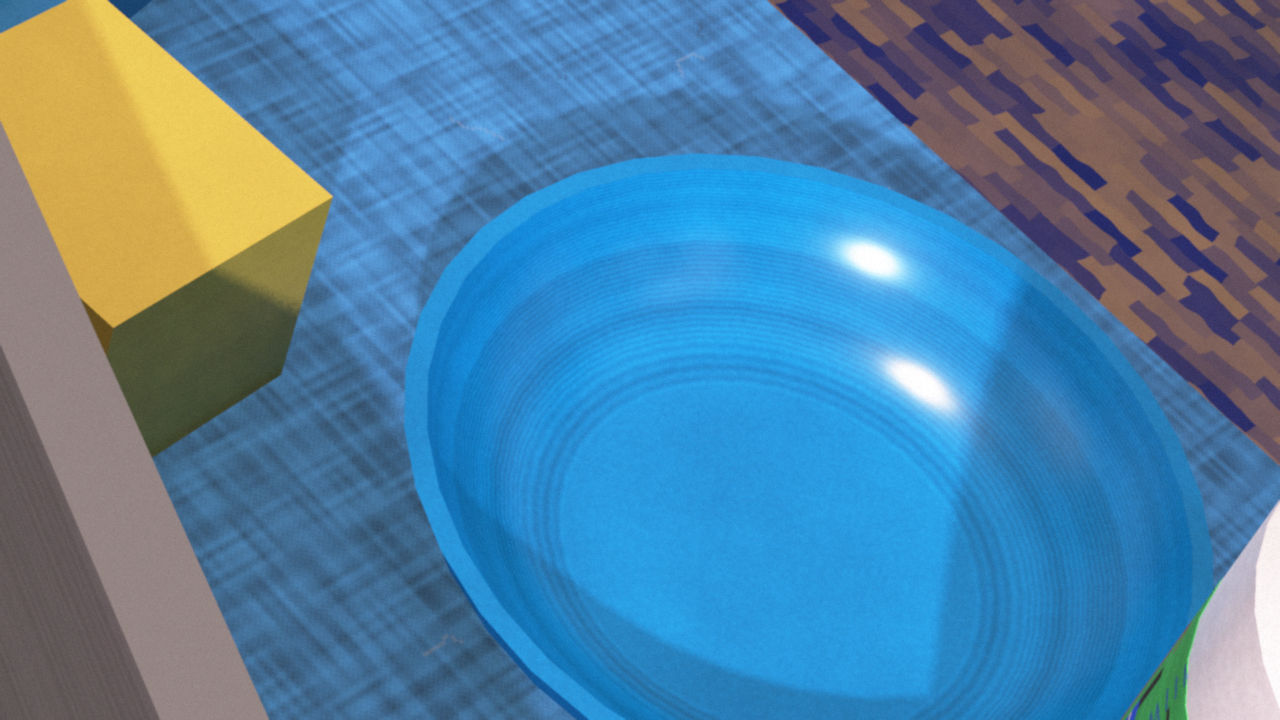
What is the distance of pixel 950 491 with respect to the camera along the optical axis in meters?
0.42

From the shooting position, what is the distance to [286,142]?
1.415ft

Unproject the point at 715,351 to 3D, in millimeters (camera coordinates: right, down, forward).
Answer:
(11, -1, 420)

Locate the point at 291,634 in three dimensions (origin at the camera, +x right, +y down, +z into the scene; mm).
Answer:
(-45, 35, 374)

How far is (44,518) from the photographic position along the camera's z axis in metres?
0.29

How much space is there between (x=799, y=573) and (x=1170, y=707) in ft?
0.38

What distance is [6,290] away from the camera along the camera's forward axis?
0.984 feet

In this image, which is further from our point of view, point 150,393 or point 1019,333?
point 1019,333

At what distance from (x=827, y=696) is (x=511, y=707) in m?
0.04

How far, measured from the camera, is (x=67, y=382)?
0.29 metres

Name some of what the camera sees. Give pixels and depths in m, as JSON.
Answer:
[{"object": "bowl", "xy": [793, 458], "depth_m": 0.413}]

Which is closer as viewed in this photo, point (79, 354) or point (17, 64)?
point (79, 354)

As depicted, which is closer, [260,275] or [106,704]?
[106,704]

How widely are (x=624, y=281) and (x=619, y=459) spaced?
0.03 meters

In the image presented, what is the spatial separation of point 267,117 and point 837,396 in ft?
0.31

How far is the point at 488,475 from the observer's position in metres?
0.39

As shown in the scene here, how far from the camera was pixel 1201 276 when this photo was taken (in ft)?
6.22

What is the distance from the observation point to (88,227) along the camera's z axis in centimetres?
36.0
